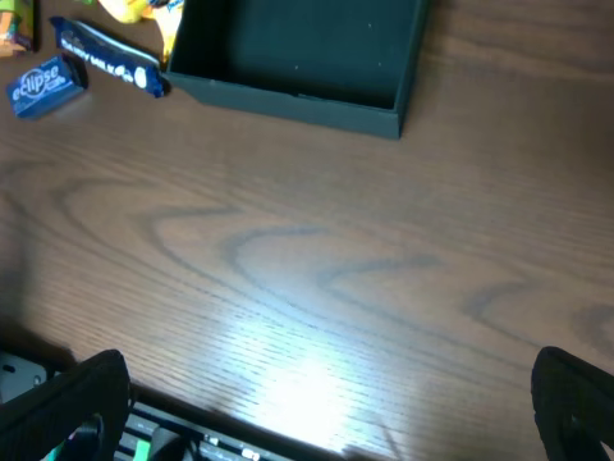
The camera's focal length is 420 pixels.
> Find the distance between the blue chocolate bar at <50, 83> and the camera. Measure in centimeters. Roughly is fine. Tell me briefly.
The z-distance from the camera to the blue chocolate bar at <50, 83> is 43 cm.
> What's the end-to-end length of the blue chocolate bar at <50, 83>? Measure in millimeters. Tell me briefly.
The longest visible dimension of the blue chocolate bar at <50, 83> is 82 mm.
